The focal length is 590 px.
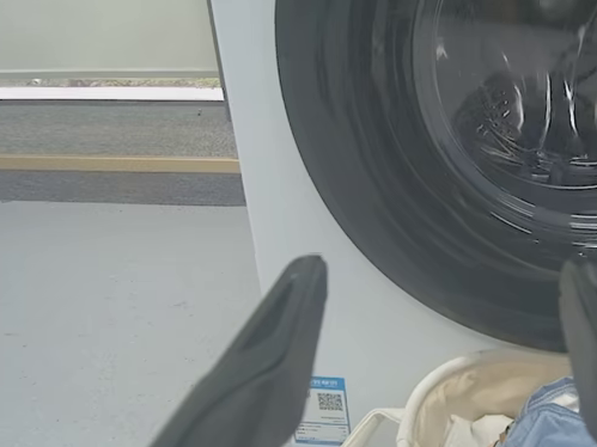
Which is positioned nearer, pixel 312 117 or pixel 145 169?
pixel 312 117

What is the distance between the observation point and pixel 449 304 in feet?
1.65

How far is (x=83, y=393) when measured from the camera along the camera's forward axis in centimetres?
92.0

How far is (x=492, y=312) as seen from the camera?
0.49 m

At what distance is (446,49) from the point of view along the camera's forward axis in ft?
1.48

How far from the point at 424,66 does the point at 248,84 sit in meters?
0.14

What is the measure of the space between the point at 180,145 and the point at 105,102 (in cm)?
30.4

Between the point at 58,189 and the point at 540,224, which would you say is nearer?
the point at 540,224

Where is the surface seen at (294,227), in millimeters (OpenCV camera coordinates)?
(-2, 4, 555)

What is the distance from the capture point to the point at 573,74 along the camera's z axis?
17.26 inches

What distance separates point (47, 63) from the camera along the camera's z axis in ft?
5.43

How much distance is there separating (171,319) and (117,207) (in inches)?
20.50

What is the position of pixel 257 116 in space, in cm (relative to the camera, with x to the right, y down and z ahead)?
(-3.2, -8.8, 50.9)

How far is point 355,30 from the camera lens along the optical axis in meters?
0.44

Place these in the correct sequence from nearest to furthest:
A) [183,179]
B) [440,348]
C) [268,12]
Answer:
[268,12], [440,348], [183,179]

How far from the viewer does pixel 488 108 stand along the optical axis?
0.47 m

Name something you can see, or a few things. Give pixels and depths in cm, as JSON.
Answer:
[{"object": "white washing machine", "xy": [233, 35], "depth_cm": 47.7}]

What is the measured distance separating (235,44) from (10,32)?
4.437 feet
